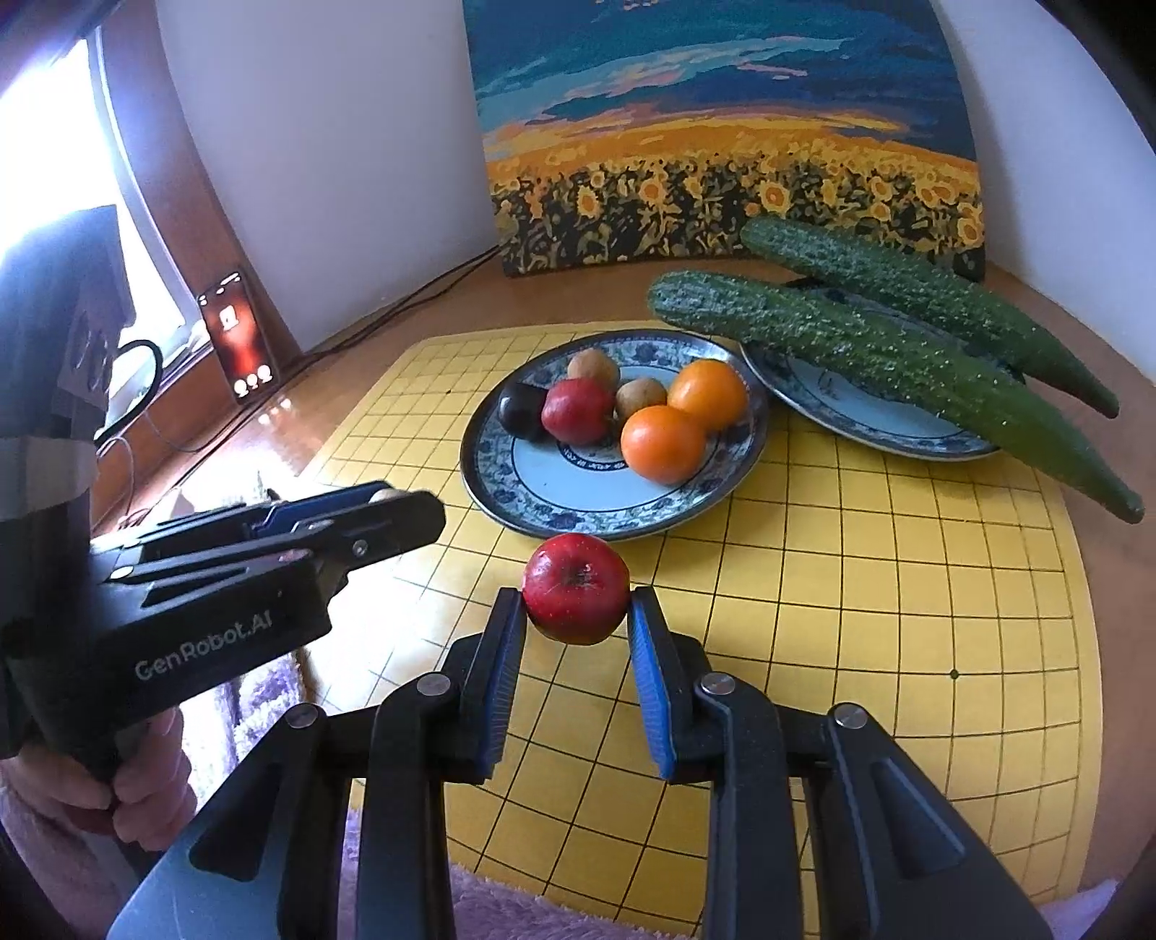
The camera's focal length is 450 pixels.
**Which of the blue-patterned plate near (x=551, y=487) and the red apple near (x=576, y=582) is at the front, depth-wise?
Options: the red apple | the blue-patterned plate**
the red apple

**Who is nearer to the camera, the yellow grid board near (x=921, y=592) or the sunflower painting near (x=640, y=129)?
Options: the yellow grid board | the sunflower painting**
the yellow grid board

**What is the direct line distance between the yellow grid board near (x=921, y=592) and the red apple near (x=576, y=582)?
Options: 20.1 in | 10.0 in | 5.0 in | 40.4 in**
5.0 in

